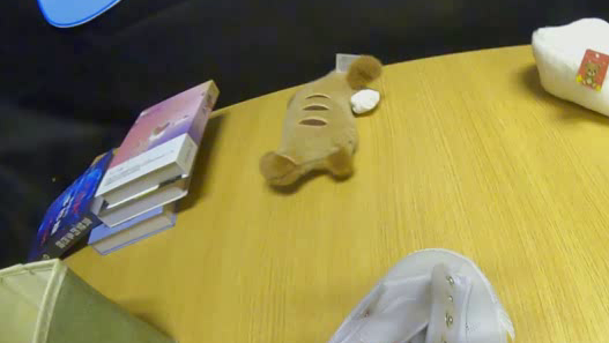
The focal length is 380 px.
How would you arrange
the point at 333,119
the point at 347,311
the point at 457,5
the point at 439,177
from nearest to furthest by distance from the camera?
1. the point at 347,311
2. the point at 439,177
3. the point at 333,119
4. the point at 457,5

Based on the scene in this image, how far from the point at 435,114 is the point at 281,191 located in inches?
9.18

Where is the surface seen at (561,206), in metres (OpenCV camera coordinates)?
(0.241, 0.034, 0.299)

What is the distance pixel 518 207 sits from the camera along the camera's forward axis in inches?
12.58

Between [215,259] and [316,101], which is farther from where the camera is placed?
[316,101]

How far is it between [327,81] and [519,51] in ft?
1.16

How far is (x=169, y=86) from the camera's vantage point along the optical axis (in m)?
0.77

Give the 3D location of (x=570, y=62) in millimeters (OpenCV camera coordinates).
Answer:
(292, -160, 348)

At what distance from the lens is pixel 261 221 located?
0.45 meters

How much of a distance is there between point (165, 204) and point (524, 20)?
0.74 metres

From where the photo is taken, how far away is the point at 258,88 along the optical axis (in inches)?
30.30

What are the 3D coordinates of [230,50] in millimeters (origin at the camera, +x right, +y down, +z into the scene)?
(-162, -271, 713)

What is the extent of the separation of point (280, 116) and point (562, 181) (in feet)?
1.50

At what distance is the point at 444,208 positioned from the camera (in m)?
0.36

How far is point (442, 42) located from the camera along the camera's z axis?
2.226 feet

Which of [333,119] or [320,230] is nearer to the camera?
[320,230]

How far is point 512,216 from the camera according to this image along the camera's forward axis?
0.32 meters

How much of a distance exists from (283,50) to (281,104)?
0.14 m

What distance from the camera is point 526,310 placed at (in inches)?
9.42

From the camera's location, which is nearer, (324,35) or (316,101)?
(316,101)

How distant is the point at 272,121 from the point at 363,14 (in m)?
0.28

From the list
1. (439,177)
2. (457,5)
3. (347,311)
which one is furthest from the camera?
(457,5)

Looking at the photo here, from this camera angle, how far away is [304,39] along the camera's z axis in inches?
27.45
